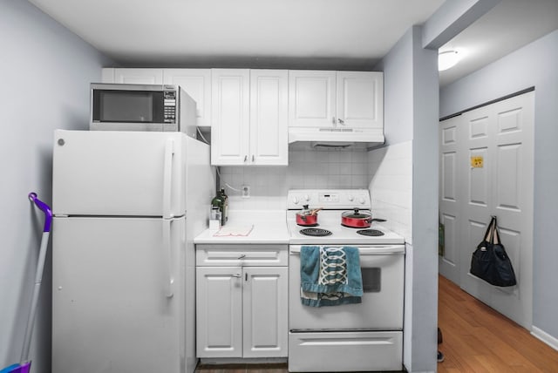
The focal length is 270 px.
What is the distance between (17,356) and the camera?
152 cm

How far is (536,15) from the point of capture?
1.81 meters

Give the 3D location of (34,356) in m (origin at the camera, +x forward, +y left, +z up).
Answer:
(1.62, 1.49, -1.04)

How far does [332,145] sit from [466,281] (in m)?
2.26

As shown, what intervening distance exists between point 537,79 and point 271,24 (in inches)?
86.3

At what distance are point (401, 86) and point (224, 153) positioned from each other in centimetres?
146

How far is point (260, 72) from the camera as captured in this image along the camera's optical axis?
2.21m

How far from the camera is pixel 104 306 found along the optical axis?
1583 millimetres

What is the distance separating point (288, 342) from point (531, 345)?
1.96 metres

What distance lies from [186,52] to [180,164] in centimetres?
115

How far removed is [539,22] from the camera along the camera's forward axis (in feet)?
6.22

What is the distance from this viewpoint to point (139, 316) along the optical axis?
1.59m

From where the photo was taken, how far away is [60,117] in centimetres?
179

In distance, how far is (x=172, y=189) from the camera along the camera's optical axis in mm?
1604

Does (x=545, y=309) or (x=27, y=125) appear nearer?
(x=27, y=125)

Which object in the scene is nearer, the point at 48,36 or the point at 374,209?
the point at 48,36

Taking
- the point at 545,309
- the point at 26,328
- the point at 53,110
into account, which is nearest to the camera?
the point at 26,328

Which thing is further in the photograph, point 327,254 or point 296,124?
point 296,124

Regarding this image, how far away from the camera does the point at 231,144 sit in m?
2.25

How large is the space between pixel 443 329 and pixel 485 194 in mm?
1392

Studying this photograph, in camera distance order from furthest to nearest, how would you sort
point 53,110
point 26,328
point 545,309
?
1. point 545,309
2. point 53,110
3. point 26,328

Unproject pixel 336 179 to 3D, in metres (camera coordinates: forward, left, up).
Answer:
(2.60, -0.57, 0.06)

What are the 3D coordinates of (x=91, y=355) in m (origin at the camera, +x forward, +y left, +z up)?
(1.59, 1.12, -1.01)
